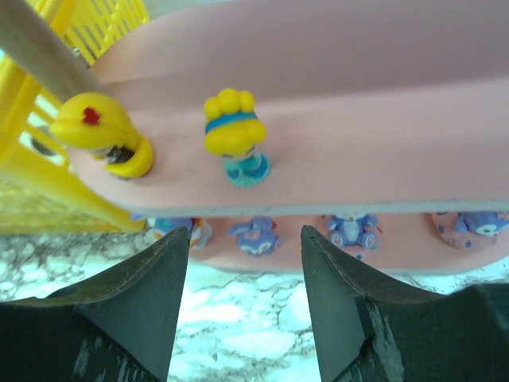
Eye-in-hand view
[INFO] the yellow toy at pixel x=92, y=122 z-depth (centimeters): 15.3
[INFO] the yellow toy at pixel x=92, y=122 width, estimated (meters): 0.029
